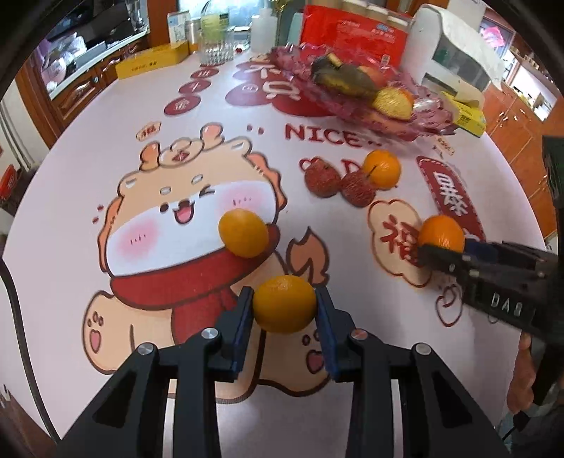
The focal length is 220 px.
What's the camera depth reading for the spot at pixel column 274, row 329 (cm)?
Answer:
approx. 10.6 cm
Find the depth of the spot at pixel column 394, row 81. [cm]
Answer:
approx. 27.1 cm
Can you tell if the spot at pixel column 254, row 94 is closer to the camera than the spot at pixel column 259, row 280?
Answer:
no
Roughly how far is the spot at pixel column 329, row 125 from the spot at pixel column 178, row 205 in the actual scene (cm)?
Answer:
approx. 20.2 cm
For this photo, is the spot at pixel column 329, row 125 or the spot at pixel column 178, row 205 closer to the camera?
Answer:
the spot at pixel column 178, row 205
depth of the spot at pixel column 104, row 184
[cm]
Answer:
approx. 17.6 cm
